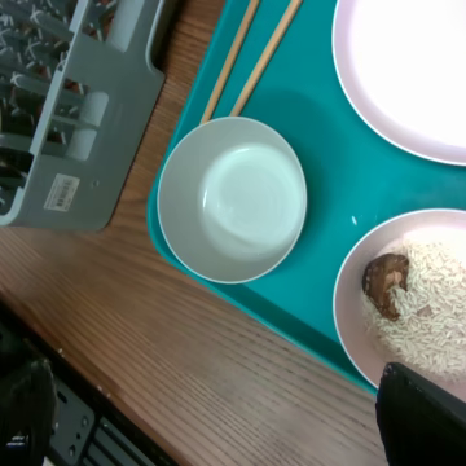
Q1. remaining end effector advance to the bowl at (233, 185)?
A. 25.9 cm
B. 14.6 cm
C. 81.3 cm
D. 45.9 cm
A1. A

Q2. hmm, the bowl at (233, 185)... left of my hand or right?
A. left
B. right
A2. B

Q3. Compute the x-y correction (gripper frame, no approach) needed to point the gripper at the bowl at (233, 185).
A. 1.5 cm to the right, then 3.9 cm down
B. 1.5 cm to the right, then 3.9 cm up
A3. A

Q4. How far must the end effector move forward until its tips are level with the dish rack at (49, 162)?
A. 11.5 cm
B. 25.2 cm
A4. B

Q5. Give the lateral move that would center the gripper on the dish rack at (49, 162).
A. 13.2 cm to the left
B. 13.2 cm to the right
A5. A

